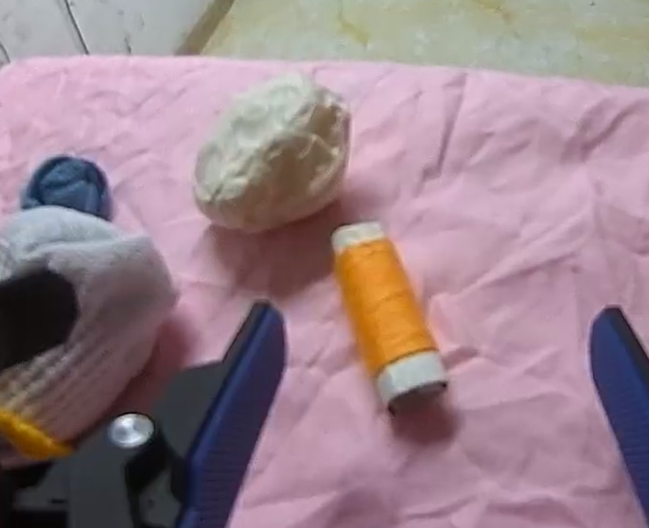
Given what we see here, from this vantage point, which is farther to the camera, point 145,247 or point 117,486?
point 145,247

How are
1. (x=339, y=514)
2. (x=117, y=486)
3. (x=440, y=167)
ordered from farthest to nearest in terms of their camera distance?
(x=440, y=167)
(x=339, y=514)
(x=117, y=486)

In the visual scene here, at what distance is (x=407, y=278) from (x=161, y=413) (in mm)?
99

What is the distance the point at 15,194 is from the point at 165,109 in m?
0.09

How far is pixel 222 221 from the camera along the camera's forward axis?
183 millimetres

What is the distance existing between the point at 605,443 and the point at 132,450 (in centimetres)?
10.5

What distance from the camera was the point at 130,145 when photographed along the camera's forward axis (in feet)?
0.82

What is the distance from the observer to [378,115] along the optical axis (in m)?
0.21

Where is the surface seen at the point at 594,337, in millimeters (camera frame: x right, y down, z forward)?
(54, 16, 109)

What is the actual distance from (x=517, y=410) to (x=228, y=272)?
10.1 cm

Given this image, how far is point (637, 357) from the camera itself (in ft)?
0.29

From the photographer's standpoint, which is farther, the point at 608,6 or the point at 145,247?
the point at 608,6

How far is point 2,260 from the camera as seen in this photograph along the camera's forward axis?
0.505ft

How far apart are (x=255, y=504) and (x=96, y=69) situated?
259 mm

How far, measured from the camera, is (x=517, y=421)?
5.33 inches

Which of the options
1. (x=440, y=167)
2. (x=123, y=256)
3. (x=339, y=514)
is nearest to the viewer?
(x=339, y=514)

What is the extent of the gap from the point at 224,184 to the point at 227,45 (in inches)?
70.00

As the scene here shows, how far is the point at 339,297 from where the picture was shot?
17.3 cm

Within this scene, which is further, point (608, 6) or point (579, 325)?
point (608, 6)

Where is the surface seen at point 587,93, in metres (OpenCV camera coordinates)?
(0.093, -0.060, 0.187)

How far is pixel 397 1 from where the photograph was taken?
1.70 m

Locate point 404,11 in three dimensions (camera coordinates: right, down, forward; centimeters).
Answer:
(22.8, -76.4, 164.3)

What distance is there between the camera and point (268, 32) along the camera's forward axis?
1.78 metres
